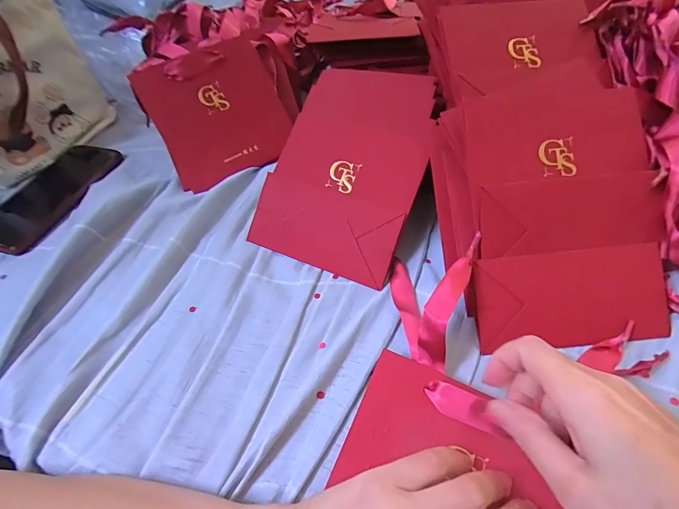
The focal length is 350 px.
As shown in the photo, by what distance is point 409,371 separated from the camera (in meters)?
0.242

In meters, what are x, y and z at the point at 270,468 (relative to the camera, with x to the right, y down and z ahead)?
(-0.044, 0.137, 0.223)

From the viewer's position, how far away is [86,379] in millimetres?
262

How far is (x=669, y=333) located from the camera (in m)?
0.256

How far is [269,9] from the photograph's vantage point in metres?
0.491

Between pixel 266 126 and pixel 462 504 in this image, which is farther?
pixel 266 126

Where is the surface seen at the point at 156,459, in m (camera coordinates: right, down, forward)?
(-0.119, 0.133, 0.227)

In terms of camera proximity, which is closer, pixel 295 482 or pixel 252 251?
pixel 295 482

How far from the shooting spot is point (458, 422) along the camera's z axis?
0.222m

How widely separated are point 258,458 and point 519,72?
36.6 centimetres

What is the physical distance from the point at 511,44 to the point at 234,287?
328 mm

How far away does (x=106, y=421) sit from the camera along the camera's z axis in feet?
0.808

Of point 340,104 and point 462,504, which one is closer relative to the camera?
point 462,504

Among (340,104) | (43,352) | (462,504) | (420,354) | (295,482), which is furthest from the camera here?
(340,104)

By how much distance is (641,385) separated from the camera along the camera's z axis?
0.776 feet

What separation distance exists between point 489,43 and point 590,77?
90 mm

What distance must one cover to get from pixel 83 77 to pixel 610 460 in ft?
2.152

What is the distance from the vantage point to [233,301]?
298mm

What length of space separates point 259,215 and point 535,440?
0.273 m

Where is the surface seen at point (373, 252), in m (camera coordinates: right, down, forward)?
(0.029, -0.002, 0.300)

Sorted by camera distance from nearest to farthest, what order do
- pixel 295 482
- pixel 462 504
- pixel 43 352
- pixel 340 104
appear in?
1. pixel 462 504
2. pixel 295 482
3. pixel 43 352
4. pixel 340 104

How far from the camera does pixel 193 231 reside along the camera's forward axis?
344mm

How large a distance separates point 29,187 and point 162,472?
38.3 cm
